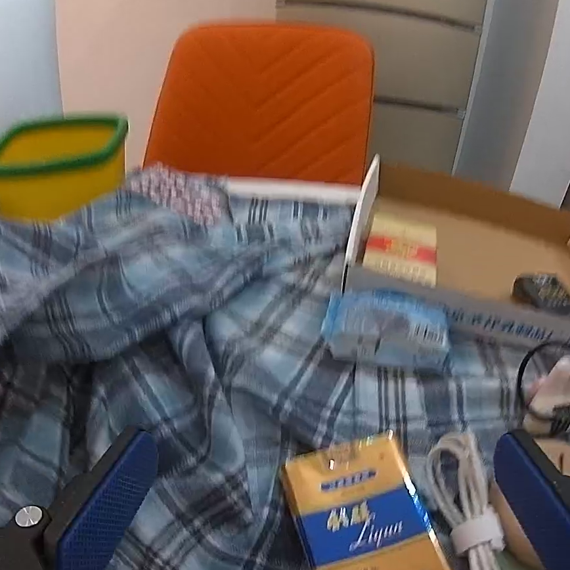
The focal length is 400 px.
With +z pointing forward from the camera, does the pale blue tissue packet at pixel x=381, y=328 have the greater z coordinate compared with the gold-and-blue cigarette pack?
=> yes
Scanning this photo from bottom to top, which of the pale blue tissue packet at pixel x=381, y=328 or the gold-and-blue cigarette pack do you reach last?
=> the pale blue tissue packet
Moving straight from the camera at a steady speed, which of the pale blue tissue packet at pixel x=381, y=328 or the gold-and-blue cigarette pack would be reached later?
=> the pale blue tissue packet
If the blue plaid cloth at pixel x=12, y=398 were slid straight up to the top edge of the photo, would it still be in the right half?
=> no
